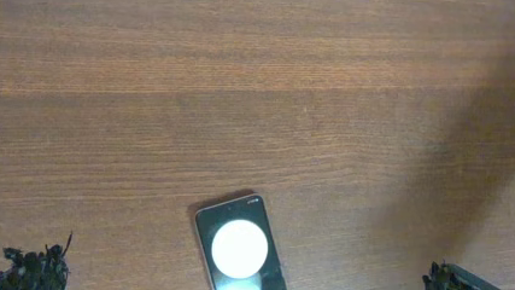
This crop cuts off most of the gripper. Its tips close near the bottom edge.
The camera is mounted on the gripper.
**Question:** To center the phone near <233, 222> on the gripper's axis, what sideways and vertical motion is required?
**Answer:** 0.8 inches to the left, 6.7 inches down

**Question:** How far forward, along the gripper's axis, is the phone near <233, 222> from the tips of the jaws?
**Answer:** 9.7 inches

